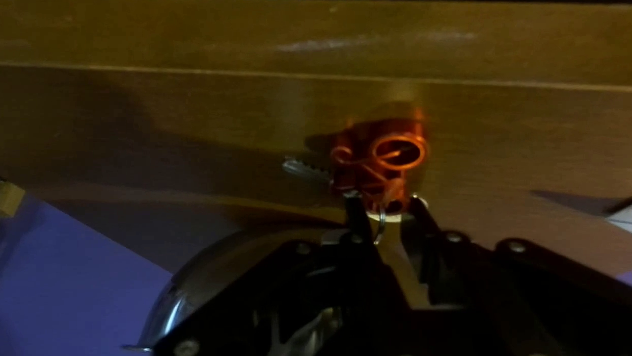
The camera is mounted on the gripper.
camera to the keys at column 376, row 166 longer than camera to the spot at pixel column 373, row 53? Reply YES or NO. YES.
